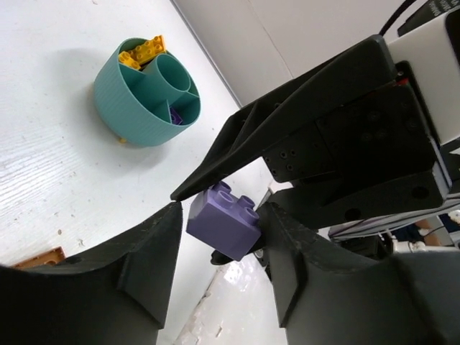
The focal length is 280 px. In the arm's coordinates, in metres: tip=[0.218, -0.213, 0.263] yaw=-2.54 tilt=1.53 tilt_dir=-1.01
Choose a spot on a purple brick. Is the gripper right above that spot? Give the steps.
Purple brick: pixel (223, 219)
Where the gripper would land: (221, 207)
Error right in the picture ~ -0.006 m
Error up in the picture ~ -0.012 m
Picture right, in the arm's axes = (cos(yaw), sin(yaw)) = (cos(-2.54), sin(-2.54)) = (-0.824, -0.566)
Picture up, in the arm's axes = (-sin(yaw), cos(yaw)) = (0.566, -0.824)
Move = error right * picture right + error up * picture up = -0.006 * (-0.824, -0.566) + (-0.012) * (0.566, -0.824) = (-0.002, 0.013) m
Goal = tip + move = (0.218, -0.213) + (-0.002, 0.013) = (0.216, -0.200) m
Distance to move = sqrt((-0.002)**2 + 0.013**2) = 0.013 m
Lined up (within 0.02 m)? 0.013 < 0.02, so yes
